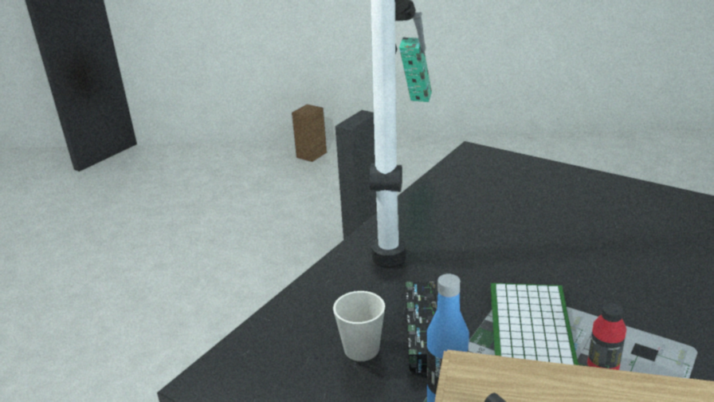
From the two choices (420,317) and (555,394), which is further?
(420,317)

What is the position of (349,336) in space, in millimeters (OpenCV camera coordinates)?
(-12, 221, 1108)

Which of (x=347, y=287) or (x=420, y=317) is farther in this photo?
(x=347, y=287)

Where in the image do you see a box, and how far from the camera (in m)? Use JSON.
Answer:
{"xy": [415, 69], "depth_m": 1.697}

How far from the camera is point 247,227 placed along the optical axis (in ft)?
9.46

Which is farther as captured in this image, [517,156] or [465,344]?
[517,156]

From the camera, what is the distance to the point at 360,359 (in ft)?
3.73

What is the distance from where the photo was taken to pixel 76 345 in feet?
7.49

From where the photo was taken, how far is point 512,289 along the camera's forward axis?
1256 mm

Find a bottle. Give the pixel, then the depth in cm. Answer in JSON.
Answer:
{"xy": [607, 338], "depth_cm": 104.4}

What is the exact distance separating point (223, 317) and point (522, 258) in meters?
1.31

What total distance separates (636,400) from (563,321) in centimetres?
44.3

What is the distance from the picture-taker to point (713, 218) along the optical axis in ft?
4.79

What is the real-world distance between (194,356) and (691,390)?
174.2 centimetres

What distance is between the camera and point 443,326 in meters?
0.95

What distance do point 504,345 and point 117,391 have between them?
55.65 inches

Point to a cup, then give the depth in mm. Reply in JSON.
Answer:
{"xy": [360, 334], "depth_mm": 1098}

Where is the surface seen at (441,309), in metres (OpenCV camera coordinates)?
(0.117, 0.150, 0.945)

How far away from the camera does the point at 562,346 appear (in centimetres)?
111.7

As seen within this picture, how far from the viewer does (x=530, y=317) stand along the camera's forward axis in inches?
46.76
